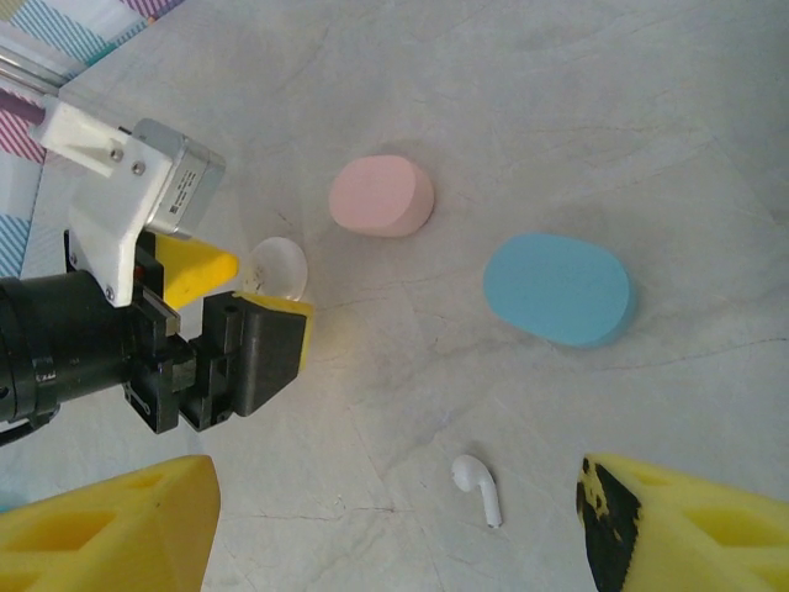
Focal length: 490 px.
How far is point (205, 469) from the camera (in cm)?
8.8
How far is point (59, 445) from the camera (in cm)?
48.0
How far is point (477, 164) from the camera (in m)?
0.25
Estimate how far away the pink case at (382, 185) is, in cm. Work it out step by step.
Actual span: about 4.3 cm
Edges: (382, 156), (382, 237)
Span in pixels = 237 - 156 = 81 px
Depth = focal length * actual span / span in pixels = 490 * 4.3 / 81 = 26.0 cm
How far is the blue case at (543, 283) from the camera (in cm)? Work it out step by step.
Actual span: about 6.0 cm
Edges: (486, 266), (633, 311)
Span in pixels = sqrt((633 - 486)^2 + (311 - 266)^2) = 154 px
Depth = focal length * actual span / span in pixels = 490 * 6.0 / 154 = 19.1 cm
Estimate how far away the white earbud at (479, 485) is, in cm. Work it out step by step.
Actual span: about 2.9 cm
Edges: (456, 458), (500, 511)
Span in pixels = sqrt((500 - 456)^2 + (511 - 458)^2) = 69 px
Depth = focal length * actual span / span in pixels = 490 * 2.9 / 69 = 20.6 cm
